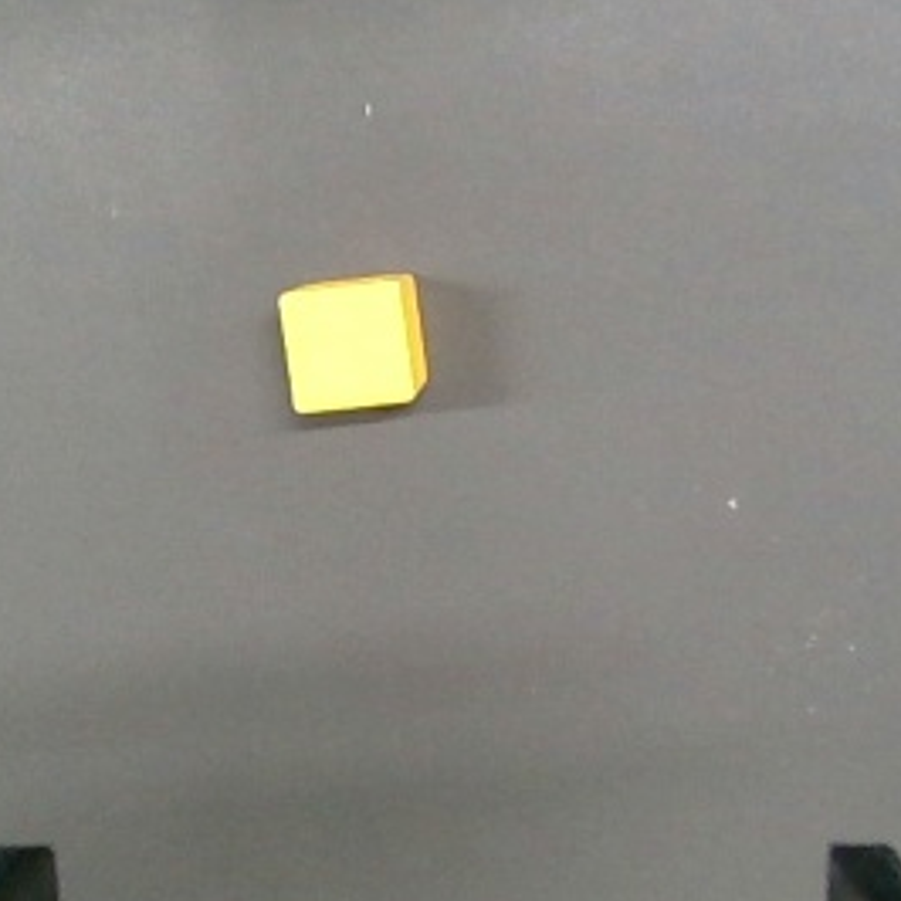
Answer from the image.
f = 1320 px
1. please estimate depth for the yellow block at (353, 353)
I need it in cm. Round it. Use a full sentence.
Seen from the camera, the yellow block at (353, 353) lies at a depth of 54 cm.
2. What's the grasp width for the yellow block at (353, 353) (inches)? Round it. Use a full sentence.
Side to side, the width of the yellow block at (353, 353) is about 2 in.
